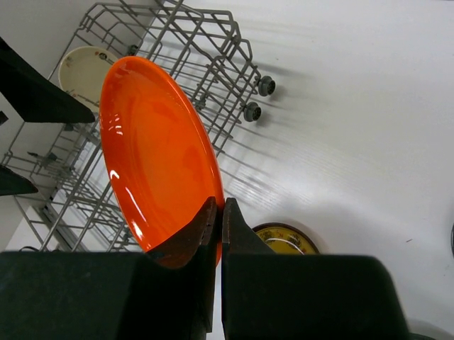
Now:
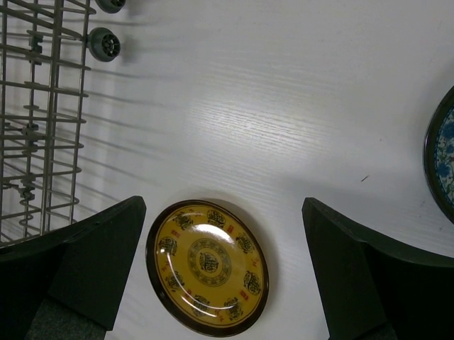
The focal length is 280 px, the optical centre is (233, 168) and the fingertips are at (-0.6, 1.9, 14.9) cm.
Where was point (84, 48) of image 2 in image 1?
[241, 111]
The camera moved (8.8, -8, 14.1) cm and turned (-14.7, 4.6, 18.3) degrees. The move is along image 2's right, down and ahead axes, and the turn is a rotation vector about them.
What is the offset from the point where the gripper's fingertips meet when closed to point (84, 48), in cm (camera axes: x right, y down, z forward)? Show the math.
Same point in image 1: (241, 111)
Lens distortion: small
With the camera's turn undone = (241, 111) rotated by (14.7, -4.6, -18.3) degrees = (186, 35)
Parallax in x = 186 - 84 = 102 px
Pixels from centre = 186 - 233 = -47 px
Depth = (focal length * move right - pixels from centre * move ahead) / parallax = (280 * 8.8 - (-47) * 14.1) / 102 = (2464 - (-662.7)) / 102 = 3126.7 / 102 = 30.7 cm
Right of the camera ~ -16.7 cm
Down from the camera ~ -13.3 cm
Offset = (right, down, depth) - fingertips = (-16.7, -13.3, 30.7) - (-0.6, 1.9, 14.9) = (-16.1, -15.2, 15.8) cm
Between the fingers? no
